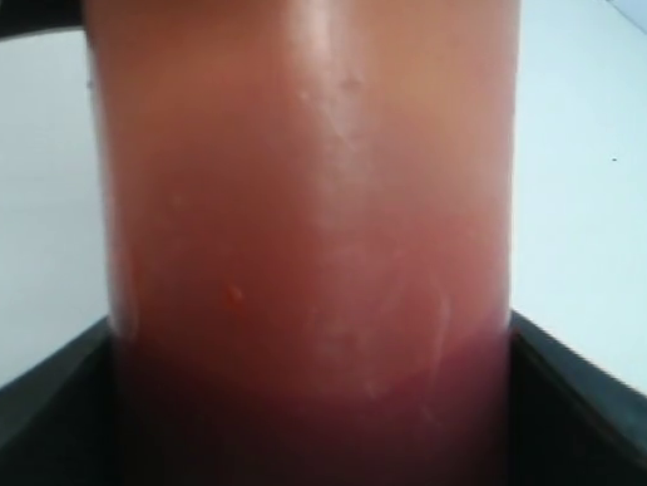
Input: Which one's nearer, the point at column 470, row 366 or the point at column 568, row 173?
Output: point at column 470, row 366
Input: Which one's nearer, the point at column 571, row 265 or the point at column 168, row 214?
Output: point at column 168, row 214
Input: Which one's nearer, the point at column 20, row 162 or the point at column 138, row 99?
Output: point at column 138, row 99
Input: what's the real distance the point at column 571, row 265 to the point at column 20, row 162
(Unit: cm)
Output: 31
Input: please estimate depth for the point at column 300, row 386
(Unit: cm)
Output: 8
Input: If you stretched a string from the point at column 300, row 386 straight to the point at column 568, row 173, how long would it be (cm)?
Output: 35
